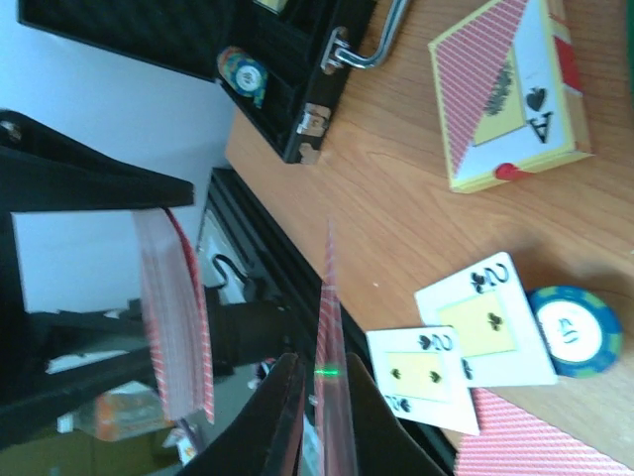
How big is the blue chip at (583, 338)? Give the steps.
Actual span ≈ 3.7 cm
Edge pixels: (564, 286), (596, 372)
Apparent span = √((596 - 564)² + (372 - 286)²) = 92 px
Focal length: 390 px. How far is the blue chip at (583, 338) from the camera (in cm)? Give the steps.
Distance = focal length × actual span / apparent span = 390 × 3.7 / 92 = 15.7 cm
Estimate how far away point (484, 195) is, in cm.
22.4
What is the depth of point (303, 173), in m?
0.384
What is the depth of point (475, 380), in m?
0.220
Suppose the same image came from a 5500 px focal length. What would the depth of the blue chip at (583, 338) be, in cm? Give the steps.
Distance = focal length × actual span / apparent span = 5500 × 3.7 / 92 = 221.2 cm
